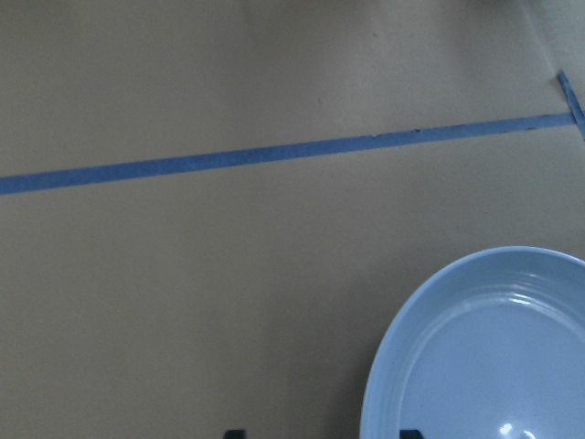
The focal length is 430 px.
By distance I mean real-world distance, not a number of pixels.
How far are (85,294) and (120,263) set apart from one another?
0.021 m

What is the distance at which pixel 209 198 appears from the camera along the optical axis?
9.18 inches

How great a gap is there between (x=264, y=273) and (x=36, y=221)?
11.7 cm

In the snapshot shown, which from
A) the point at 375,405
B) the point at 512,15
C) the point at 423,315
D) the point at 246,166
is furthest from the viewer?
the point at 512,15

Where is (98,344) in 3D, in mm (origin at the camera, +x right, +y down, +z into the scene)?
(-91, 57, 200)

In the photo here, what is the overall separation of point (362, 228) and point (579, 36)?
0.261 metres

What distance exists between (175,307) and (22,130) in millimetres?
125

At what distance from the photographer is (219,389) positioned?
0.204 metres

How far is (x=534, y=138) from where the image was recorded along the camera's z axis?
0.966ft

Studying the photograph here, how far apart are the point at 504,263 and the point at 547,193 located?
0.292 feet

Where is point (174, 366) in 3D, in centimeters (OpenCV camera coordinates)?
(-5.7, 6.9, 20.3)

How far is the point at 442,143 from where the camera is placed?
10.92 inches

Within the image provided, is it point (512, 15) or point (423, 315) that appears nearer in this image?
point (423, 315)

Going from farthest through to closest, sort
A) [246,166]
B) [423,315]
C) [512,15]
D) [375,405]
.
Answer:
1. [512,15]
2. [246,166]
3. [423,315]
4. [375,405]

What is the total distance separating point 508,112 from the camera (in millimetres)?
297

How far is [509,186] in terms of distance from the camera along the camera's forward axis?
277 mm

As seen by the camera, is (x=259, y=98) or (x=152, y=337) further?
(x=259, y=98)

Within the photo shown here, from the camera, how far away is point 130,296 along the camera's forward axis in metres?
0.209

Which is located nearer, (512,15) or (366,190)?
(366,190)

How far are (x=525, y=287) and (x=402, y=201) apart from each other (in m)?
0.082

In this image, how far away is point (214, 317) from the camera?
0.214 meters

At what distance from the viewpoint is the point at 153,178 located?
0.755ft

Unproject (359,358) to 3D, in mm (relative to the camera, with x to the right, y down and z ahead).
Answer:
(35, 72, 223)
